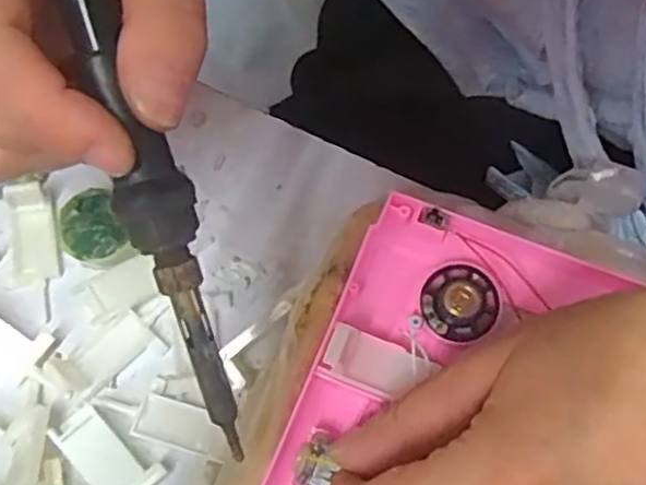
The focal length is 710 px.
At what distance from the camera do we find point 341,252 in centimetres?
26.7

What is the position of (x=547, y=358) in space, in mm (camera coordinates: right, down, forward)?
(57, 30, 178)

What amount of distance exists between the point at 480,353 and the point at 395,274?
0.230ft

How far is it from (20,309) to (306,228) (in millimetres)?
125

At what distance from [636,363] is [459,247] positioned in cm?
9.9

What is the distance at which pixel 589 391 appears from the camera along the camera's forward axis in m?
0.168

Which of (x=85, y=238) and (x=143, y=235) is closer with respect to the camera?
(x=143, y=235)

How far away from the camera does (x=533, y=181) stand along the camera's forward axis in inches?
15.13

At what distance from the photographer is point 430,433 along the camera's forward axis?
0.202 meters

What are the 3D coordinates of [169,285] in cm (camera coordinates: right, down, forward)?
(-4.2, 1.2, 19.8)

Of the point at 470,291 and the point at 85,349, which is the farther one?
the point at 85,349

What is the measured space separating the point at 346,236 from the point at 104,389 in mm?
118

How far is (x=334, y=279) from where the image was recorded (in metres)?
0.261

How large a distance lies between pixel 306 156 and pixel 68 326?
0.414ft

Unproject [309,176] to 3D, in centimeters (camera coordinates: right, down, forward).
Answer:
(-0.6, -3.0, 32.3)

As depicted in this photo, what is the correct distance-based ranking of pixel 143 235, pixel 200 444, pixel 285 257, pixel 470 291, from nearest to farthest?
pixel 143 235 → pixel 470 291 → pixel 200 444 → pixel 285 257

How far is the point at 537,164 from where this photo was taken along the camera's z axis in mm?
385

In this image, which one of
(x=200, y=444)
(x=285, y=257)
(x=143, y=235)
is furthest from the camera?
(x=285, y=257)

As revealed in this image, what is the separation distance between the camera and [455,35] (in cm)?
36.4

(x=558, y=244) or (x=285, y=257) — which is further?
(x=285, y=257)

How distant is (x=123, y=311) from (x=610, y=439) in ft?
0.657

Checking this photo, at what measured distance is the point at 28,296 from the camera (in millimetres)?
305

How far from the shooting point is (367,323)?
0.265 m
